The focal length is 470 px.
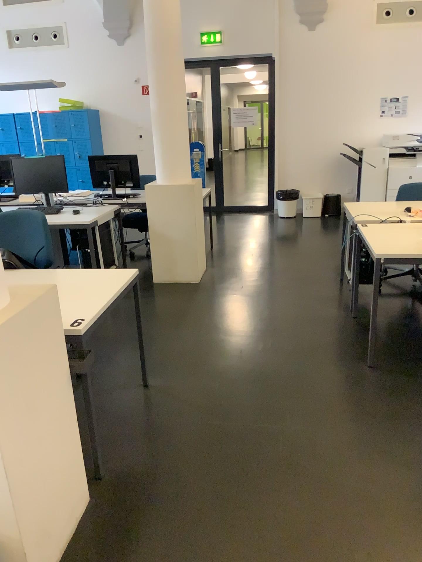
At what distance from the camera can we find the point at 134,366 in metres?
3.03

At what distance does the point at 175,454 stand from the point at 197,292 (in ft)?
7.28

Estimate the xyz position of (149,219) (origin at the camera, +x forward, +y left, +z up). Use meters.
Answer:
(4.49, 0.58, 0.53)

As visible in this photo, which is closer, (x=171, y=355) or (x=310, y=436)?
(x=310, y=436)

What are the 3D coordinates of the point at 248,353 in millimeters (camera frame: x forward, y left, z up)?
(3125, -256, -526)

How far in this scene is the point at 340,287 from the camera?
4145 mm

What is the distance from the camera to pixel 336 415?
95.8 inches

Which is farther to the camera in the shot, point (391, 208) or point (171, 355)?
point (391, 208)

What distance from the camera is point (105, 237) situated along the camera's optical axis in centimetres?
455

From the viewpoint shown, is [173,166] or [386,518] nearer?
[386,518]

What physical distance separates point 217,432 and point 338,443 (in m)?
0.58

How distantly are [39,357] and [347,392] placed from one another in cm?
175

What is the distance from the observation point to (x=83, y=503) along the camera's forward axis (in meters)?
1.89

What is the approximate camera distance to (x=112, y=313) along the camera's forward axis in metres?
3.90

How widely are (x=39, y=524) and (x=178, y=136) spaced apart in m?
3.49

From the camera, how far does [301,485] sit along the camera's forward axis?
6.49 ft

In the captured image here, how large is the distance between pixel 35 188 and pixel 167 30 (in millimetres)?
1938

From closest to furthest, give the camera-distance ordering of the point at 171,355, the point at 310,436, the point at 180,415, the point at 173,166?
the point at 310,436
the point at 180,415
the point at 171,355
the point at 173,166

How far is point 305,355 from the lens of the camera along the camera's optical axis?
10.0ft

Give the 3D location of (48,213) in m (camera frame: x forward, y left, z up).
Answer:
(4.20, 1.45, 0.56)

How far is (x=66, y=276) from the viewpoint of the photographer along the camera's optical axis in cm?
246

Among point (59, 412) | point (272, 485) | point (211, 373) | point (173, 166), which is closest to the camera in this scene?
point (59, 412)

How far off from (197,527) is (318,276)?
3144 millimetres
